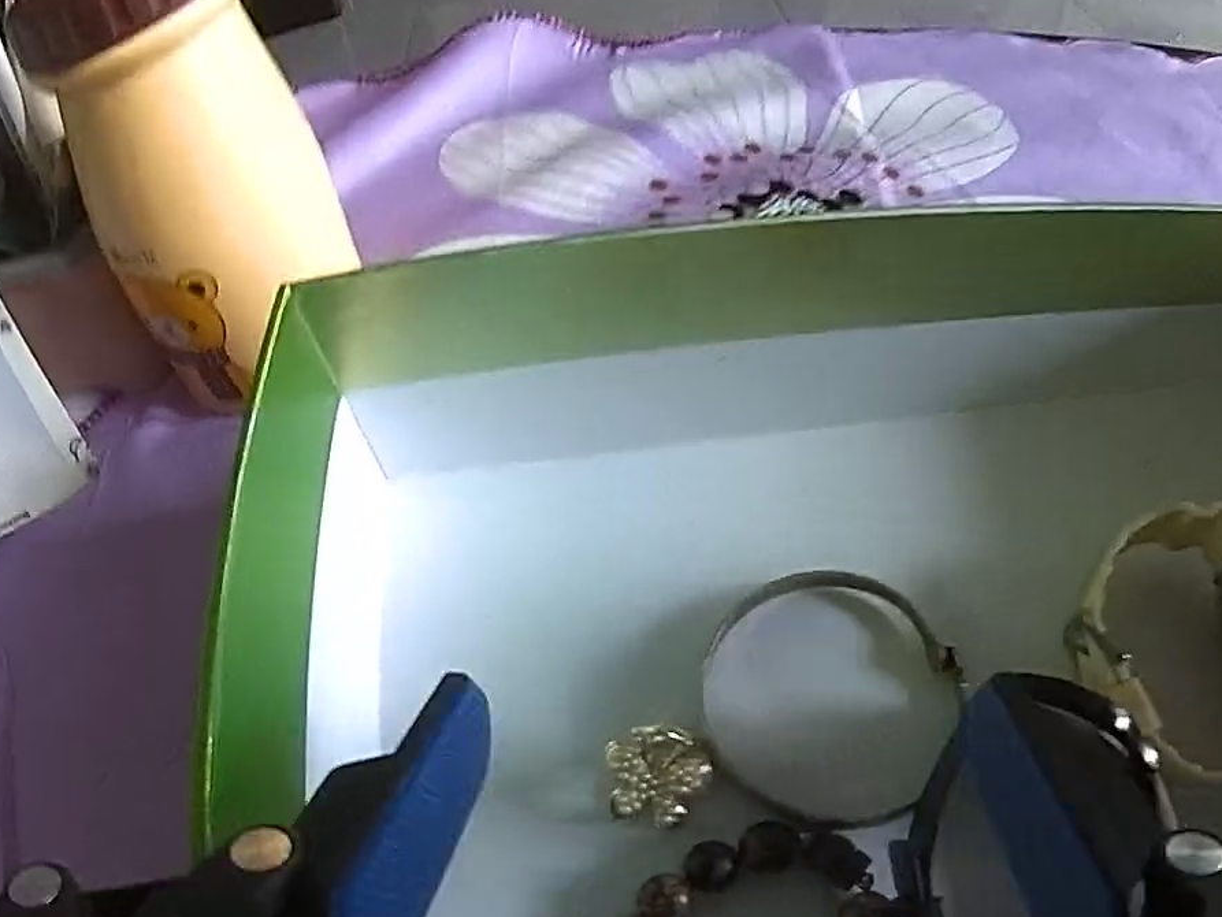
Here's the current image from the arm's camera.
<question>Printing this photo line by line beginning at the top, would the white flower seen at (927, 132) start printing later than the dark-rimmed wristwatch?
1: yes
2: no</question>
<answer>2</answer>
<question>In a horizontally flipped, selfie-style version of this photo, is the white flower seen at (927, 132) on the right or left?
1: left
2: right</question>
<answer>1</answer>
<question>Seen through the front of a slide of this image, which side holds the dark-rimmed wristwatch, right or left?
1: right
2: left</question>
<answer>1</answer>
<question>If this picture were projected onto a screen, which side would the white flower seen at (927, 132) be on for the audience in front: right or left?
1: right
2: left</question>
<answer>1</answer>
